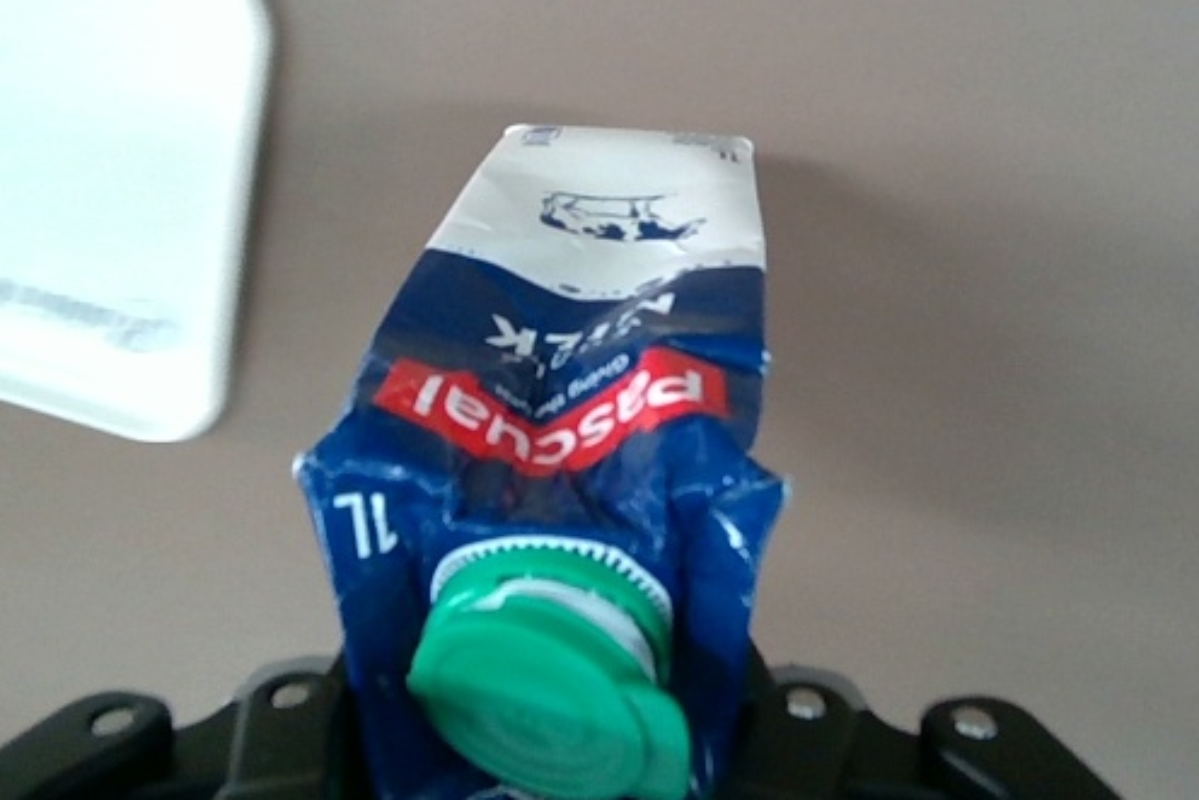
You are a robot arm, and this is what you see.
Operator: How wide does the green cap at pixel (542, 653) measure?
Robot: 3.1 cm.
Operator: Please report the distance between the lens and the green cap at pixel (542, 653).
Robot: 10.8 cm.
